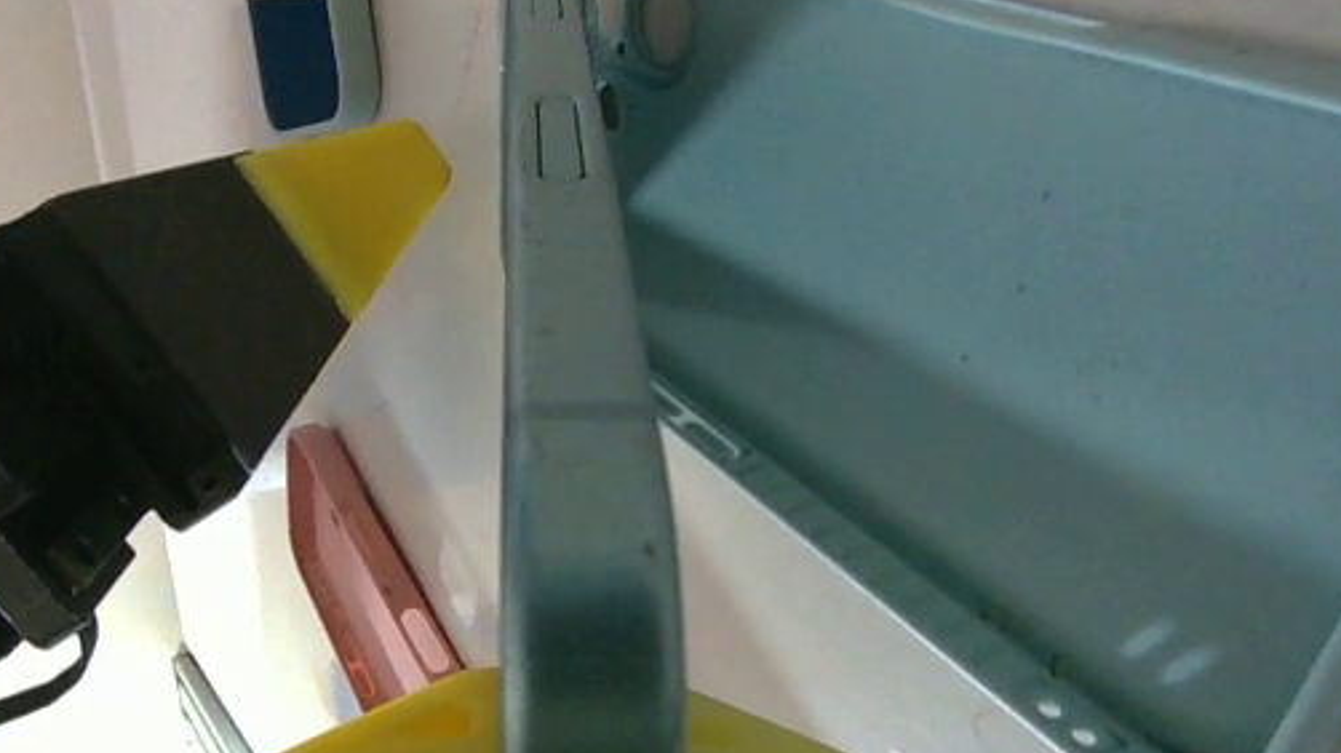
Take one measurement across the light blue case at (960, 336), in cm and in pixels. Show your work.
True span ~ 7.6 cm
Edge pixels: (900, 616), (1032, 8)
Span in the image = sqrt((1032 - 900)**2 + (616 - 8)**2) = 622 px
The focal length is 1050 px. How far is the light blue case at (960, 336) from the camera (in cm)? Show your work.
Distance from the camera = focal length * true span / span in the image = 1050 * 7.6 / 622 = 12.8 cm
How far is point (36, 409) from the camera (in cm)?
18.0
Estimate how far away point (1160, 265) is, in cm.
10.5
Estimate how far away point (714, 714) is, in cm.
8.2
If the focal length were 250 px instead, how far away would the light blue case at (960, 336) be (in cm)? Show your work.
Distance from the camera = focal length * true span / span in the image = 250 * 7.6 / 622 = 3.1 cm
